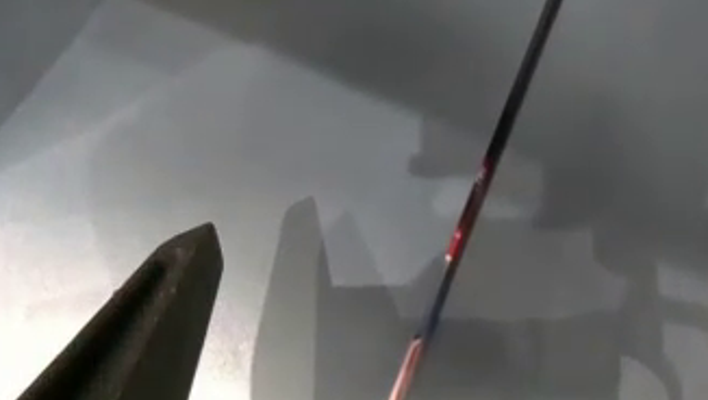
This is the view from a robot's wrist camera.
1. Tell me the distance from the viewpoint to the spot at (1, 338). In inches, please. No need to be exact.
~8 in
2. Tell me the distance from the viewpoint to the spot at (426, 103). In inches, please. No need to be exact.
~8 in
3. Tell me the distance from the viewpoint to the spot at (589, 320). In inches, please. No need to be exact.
~8 in
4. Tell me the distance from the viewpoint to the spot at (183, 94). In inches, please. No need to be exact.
~8 in
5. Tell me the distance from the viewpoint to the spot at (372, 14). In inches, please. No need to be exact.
~8 in
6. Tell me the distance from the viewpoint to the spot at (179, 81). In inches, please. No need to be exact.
~8 in
